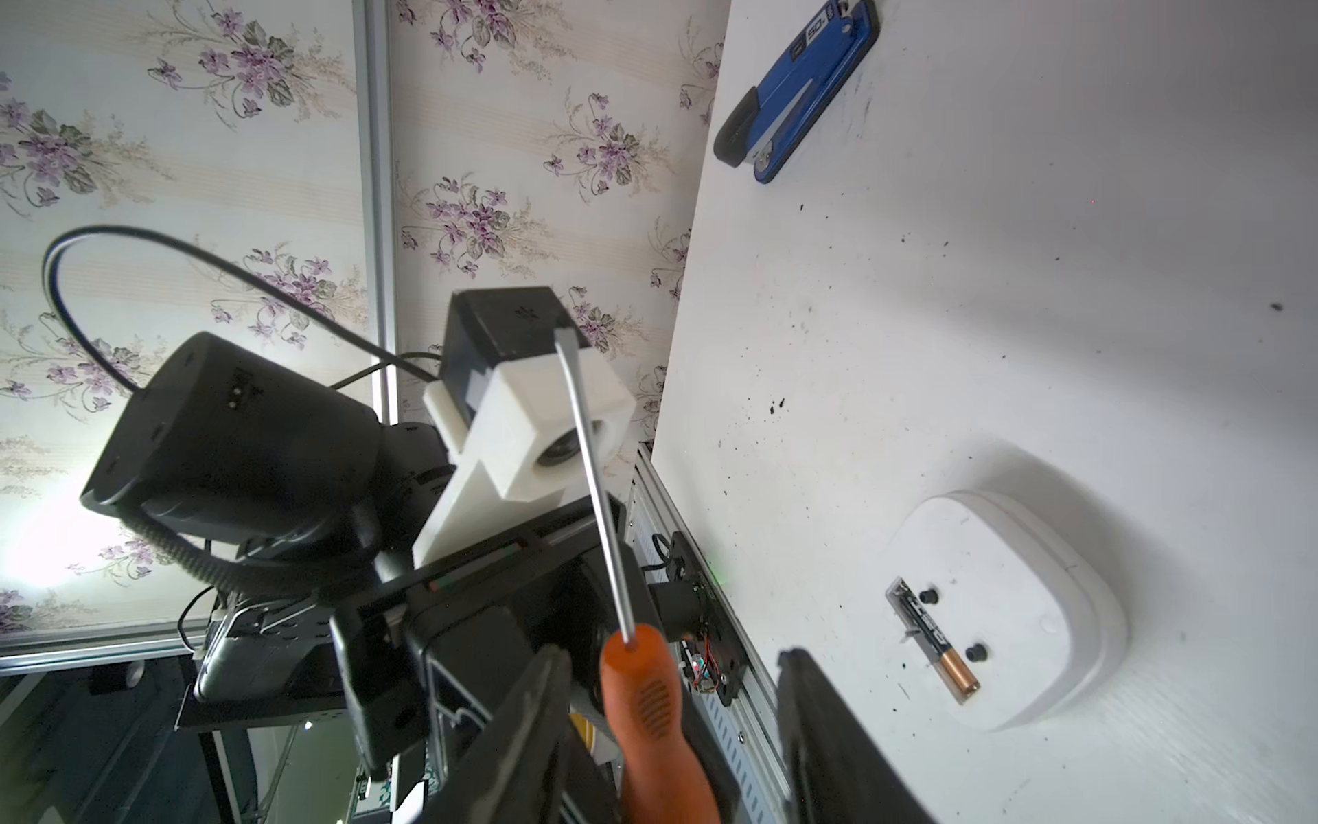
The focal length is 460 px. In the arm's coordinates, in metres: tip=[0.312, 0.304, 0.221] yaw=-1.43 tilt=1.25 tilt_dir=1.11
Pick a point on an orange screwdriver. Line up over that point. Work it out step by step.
Orange screwdriver: at (651, 715)
Spot straight below the gripper: (1195, 580)
Offset right in the picture ≈ -0.012 m
Offset up in the picture ≈ -0.013 m
Picture right, in the arm's axes = (cos(yaw), sin(yaw)) = (cos(-1.43), sin(-1.43)) = (0.140, -0.990)
Picture up, in the arm's axes = (-sin(yaw), cos(yaw)) = (0.990, 0.140)
Move = offset right * picture right + offset up * picture up = -0.012 * (0.140, -0.990) + (-0.013) * (0.990, 0.140) = (-0.015, 0.010) m
Target = tip + move = (0.312, 0.304) + (-0.015, 0.010) = (0.297, 0.314) m
Distance to move = sqrt((-0.015)^2 + 0.010^2) = 0.018 m
Lined up to begin with (within 0.02 m)? 0.018 < 0.02, so yes
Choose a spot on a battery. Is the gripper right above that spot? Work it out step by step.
Battery: at (935, 642)
Spot straight below the gripper: (1195, 580)
Offset right in the picture ≈ -0.084 m
Offset up in the picture ≈ -0.044 m
Picture right, in the arm's axes = (cos(yaw), sin(yaw)) = (cos(-1.43), sin(-1.43)) = (0.140, -0.990)
Picture up, in the arm's axes = (-sin(yaw), cos(yaw)) = (0.990, 0.140)
Move = offset right * picture right + offset up * picture up = -0.084 * (0.140, -0.990) + (-0.044) * (0.990, 0.140) = (-0.055, 0.077) m
Target = tip + move = (0.312, 0.304) + (-0.055, 0.077) = (0.257, 0.381) m
Distance to move = sqrt((-0.055)^2 + 0.077^2) = 0.095 m
Lined up (within 0.02 m)? 0.095 >= 0.02, so no
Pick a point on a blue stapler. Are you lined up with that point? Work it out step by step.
Blue stapler: at (800, 84)
Spot straight below the gripper: (1195, 580)
Offset right in the picture ≈ -0.182 m
Offset up in the picture ≈ 0.320 m
Picture right, in the arm's axes = (cos(yaw), sin(yaw)) = (cos(-1.43), sin(-1.43)) = (0.140, -0.990)
Picture up, in the arm's axes = (-sin(yaw), cos(yaw)) = (0.990, 0.140)
Move = offset right * picture right + offset up * picture up = -0.182 * (0.140, -0.990) + 0.320 * (0.990, 0.140) = (0.291, 0.225) m
Target = tip + move = (0.312, 0.304) + (0.291, 0.225) = (0.603, 0.529) m
Distance to move = sqrt(0.291^2 + 0.225^2) = 0.368 m
Lined up (within 0.02 m)? 0.368 >= 0.02, so no
